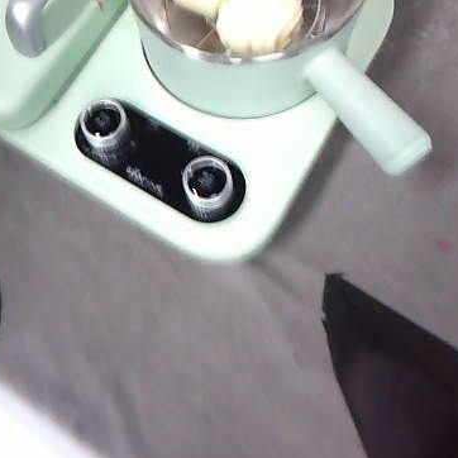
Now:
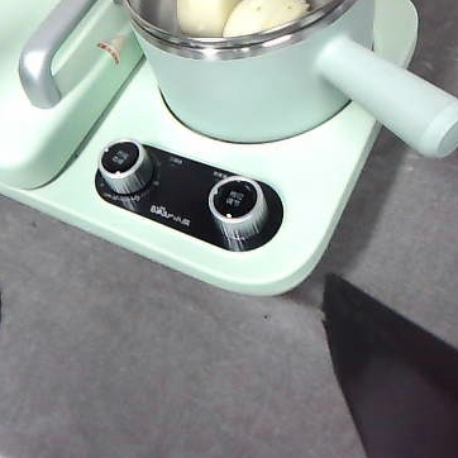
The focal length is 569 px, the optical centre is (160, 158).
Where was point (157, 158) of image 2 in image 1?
[136, 120]
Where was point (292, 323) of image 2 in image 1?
[236, 274]
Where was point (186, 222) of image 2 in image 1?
[158, 187]
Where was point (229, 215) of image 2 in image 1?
[199, 193]
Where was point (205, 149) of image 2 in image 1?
[181, 118]
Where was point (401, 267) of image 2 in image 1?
[333, 237]
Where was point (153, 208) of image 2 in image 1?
[128, 168]
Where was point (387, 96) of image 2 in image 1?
[358, 120]
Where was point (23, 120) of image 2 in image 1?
[4, 63]
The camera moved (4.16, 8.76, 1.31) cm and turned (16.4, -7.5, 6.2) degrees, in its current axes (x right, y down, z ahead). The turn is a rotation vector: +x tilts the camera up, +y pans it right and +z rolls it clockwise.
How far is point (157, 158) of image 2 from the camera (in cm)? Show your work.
Match in image 1: (136, 120)
Lens distortion: small
With the camera's turn undone = (136, 120) rotated by (-16.4, 7.5, -6.2) degrees = (216, 284)
Shift in y = 284 - 158 = 126 px
Pixels from centre = 284 - 158 = 126 px
Depth = (focal length * move down - pixels from centre * move ahead) / shift = (569 * 8.76 - 126 * 1.31) / 126 = (4984.44 - 165.06) / 126 = 4819.38 / 126 = 38.2 cm
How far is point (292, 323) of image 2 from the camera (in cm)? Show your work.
Match in image 1: (236, 274)
Lens distortion: small
With the camera's turn undone = (236, 274) rotated by (-16.4, 7.5, -6.2) degrees = (350, 451)
Shift in y = 451 - 323 = 128 px
Pixels from centre = 451 - 158 = 293 px
Depth = (focal length * move down - pixels from centre * move ahead) / shift = (569 * 8.76 - 293 * 1.31) / 128 = (4984.44 - 383.83) / 128 = 4600.61 / 128 = 35.9 cm
